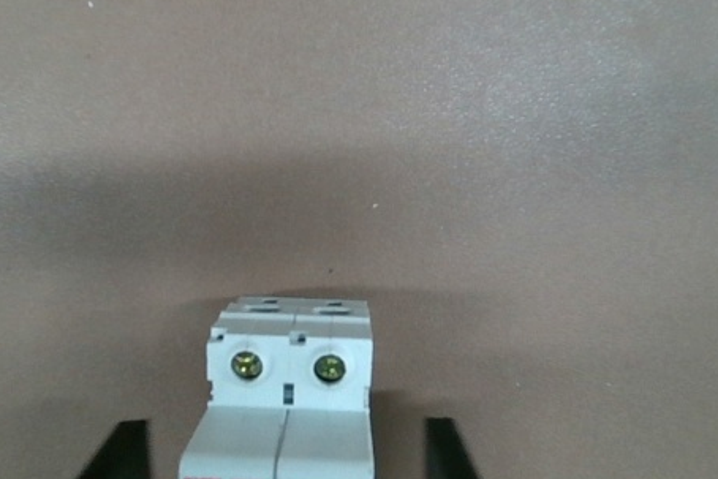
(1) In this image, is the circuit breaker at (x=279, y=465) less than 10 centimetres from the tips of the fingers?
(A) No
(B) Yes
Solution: B
